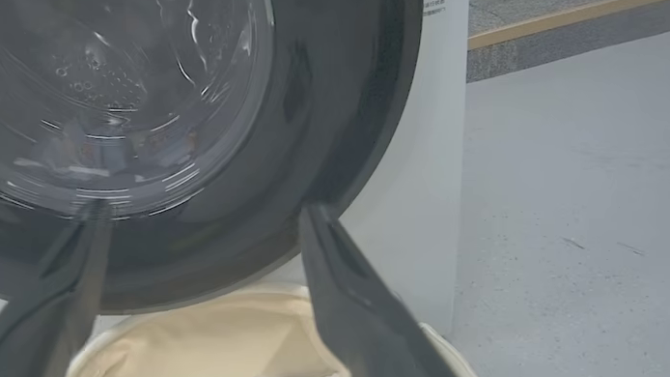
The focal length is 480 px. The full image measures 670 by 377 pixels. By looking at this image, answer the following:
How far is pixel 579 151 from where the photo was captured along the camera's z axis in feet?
3.150

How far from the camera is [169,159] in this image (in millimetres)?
402

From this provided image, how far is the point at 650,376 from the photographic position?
0.620m

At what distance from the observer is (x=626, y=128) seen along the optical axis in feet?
3.285

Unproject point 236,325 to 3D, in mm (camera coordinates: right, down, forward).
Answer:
(-104, 146, 500)

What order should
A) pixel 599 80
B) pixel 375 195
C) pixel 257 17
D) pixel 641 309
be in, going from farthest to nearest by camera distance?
1. pixel 599 80
2. pixel 641 309
3. pixel 375 195
4. pixel 257 17

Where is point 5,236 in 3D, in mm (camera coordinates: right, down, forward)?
(-277, 43, 355)

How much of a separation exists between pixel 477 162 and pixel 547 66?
0.423 metres

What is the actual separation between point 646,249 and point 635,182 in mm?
155

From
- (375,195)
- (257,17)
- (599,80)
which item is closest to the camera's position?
(257,17)

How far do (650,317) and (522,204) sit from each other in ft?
0.781

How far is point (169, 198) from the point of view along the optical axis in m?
0.400

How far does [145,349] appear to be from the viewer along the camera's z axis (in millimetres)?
474

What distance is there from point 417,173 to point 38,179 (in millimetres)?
349

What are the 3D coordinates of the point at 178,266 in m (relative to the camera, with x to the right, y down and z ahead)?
(-0.137, 0.070, 0.404)

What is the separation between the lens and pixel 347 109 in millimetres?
358

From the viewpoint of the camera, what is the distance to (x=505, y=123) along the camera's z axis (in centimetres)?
105.6

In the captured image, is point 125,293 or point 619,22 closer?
point 125,293

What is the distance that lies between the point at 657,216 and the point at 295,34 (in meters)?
0.719

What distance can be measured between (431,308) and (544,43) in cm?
87.3

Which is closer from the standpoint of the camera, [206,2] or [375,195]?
[206,2]

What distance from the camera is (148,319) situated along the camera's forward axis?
467 mm

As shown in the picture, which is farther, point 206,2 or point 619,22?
point 619,22
